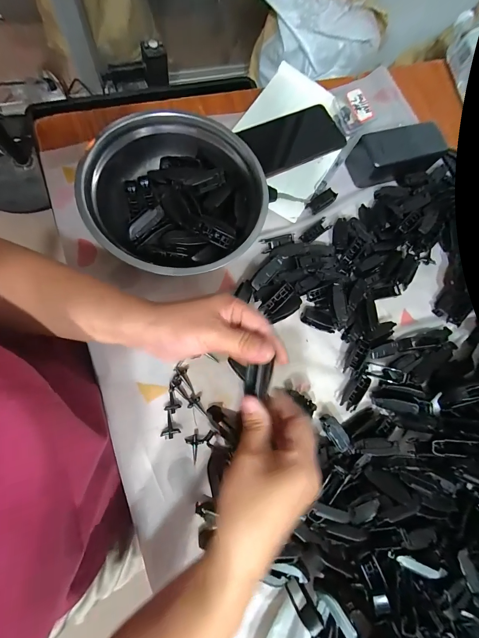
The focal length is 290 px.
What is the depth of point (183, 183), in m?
0.308
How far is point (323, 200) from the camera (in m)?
0.402
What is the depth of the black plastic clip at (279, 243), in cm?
37.7
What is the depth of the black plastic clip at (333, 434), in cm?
33.4
